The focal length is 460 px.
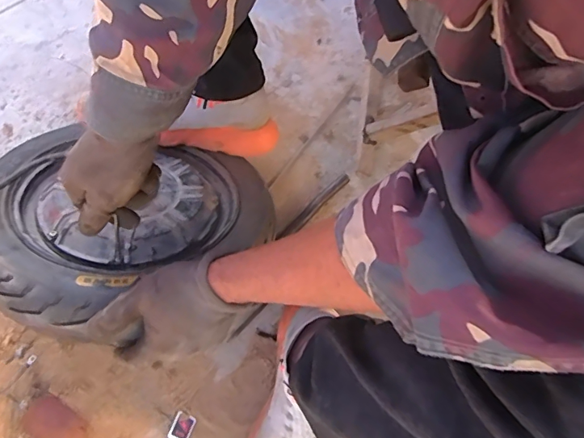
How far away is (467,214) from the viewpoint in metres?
0.237

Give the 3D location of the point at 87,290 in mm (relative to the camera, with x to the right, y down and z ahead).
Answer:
(-199, 70, 437)

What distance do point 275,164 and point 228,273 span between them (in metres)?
0.365

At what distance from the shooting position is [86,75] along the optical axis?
781mm

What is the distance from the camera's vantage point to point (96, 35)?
34.1cm

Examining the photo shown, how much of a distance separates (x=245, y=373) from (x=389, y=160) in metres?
0.402

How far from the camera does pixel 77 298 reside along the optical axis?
0.431m

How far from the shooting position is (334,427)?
42.7cm

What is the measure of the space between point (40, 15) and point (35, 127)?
0.241 meters

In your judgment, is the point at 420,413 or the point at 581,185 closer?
the point at 581,185

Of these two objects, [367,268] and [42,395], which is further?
[42,395]

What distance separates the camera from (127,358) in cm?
44.5

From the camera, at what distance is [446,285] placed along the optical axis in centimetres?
23.6

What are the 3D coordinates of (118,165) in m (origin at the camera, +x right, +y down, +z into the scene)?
(-0.148, -0.046, 0.381)

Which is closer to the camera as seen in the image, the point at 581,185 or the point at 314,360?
the point at 581,185

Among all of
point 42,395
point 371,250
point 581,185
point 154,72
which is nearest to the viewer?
point 581,185

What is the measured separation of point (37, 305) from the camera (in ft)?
1.402

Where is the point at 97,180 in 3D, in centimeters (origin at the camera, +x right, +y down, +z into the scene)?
(-16.9, -3.4, 38.7)

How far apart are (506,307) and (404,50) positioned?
0.211 m

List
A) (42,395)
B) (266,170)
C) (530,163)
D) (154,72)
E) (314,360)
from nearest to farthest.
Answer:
(530,163), (154,72), (314,360), (42,395), (266,170)

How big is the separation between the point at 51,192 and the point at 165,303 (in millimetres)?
238

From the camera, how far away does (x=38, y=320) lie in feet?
1.438

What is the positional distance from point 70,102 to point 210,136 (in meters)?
0.326
